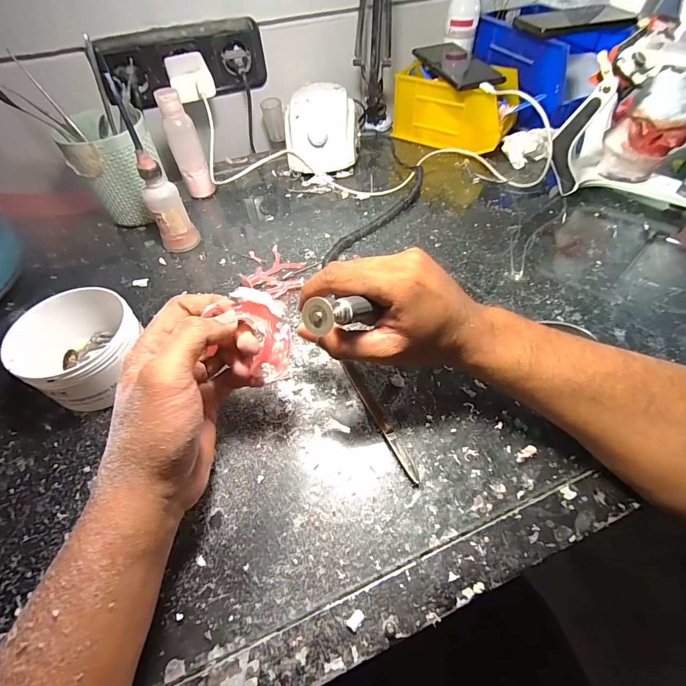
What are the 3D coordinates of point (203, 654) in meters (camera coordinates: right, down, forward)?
(-0.083, 0.186, 0.213)

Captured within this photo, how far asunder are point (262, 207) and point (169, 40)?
240 millimetres

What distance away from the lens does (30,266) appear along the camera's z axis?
42.9cm

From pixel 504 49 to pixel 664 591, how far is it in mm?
1115

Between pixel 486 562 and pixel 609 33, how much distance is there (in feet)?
2.48

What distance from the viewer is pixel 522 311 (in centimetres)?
36.1

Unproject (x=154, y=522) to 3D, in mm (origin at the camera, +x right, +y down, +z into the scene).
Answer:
(-99, 95, 187)

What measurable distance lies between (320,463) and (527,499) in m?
0.15

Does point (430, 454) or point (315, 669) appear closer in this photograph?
point (315, 669)

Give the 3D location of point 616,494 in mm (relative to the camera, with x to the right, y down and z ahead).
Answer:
(197, 109, 256)

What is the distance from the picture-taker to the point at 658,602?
77.4cm

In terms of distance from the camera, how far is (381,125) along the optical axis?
0.61 m

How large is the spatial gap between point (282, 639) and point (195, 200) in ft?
1.68

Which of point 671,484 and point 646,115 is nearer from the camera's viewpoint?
point 671,484

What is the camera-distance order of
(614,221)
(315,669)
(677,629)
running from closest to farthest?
(315,669)
(614,221)
(677,629)

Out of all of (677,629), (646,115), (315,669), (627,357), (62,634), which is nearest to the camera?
(62,634)

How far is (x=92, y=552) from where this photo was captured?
0.17 metres

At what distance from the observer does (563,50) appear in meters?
0.48

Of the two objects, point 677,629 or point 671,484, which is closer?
point 671,484

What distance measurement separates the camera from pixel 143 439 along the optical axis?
0.18 metres

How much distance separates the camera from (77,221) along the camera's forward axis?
487 mm

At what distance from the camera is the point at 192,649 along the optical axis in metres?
0.21

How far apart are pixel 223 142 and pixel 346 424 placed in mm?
508
